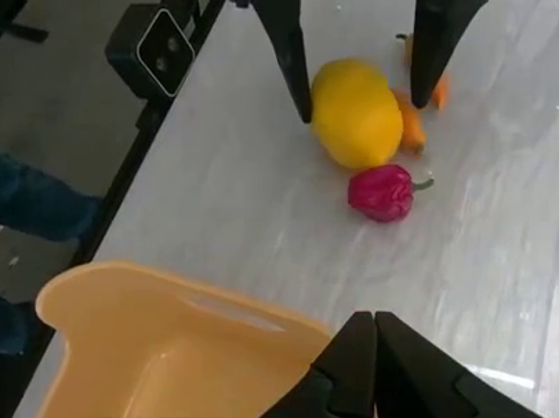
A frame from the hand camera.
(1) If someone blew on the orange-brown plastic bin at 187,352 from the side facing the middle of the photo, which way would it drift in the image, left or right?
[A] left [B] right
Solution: [A]
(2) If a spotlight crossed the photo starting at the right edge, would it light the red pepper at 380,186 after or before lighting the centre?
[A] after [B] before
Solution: [B]
